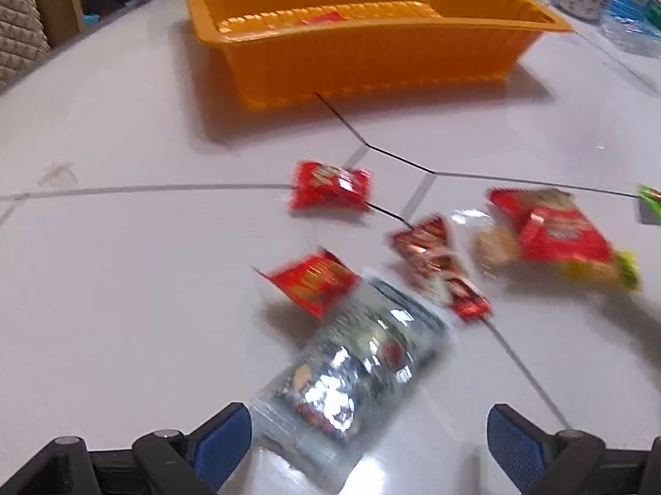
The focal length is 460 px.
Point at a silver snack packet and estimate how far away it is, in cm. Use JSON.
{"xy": [352, 377], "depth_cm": 16.8}
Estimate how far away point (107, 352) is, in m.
0.184
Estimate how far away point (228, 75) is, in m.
0.307
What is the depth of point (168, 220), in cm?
22.7
